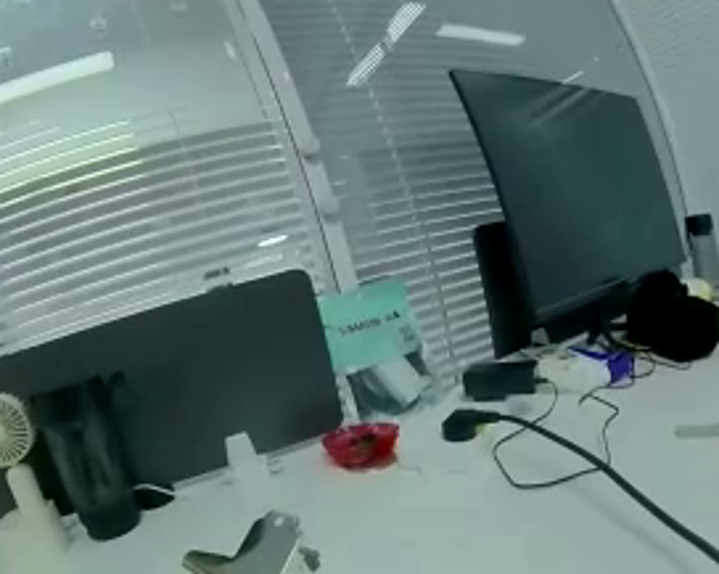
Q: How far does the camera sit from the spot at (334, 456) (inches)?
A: The camera is 18.5 inches from the spot at (334, 456).
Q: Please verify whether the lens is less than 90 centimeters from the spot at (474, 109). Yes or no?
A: Yes
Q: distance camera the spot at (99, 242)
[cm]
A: The depth is 49.5 centimeters.
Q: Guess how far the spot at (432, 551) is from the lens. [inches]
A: About 11.0 inches.
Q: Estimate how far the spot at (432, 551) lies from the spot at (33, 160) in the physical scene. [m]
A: The distance is about 0.694 meters.
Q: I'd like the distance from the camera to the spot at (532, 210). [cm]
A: Roughly 61.8 centimeters.
